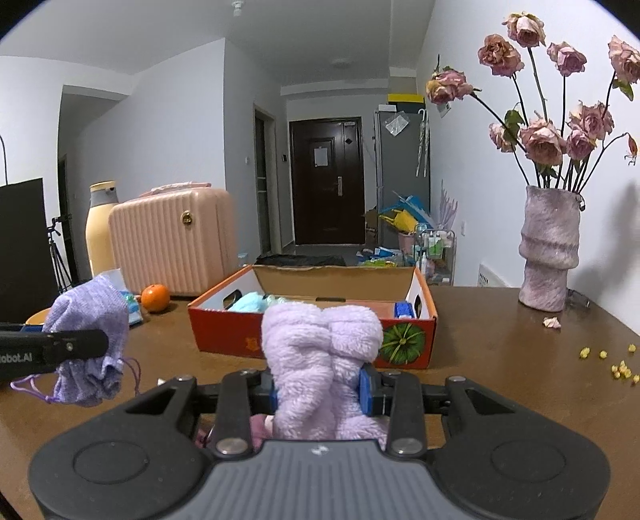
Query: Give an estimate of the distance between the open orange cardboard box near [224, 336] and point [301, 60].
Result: About 4.04 m apart.
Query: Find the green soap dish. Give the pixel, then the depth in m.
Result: I can't answer that: there isn't a green soap dish in the photo.
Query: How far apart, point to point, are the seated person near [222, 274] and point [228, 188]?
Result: I can't see the seated person here.
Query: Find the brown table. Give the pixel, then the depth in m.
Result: [500, 340], 0.39 m
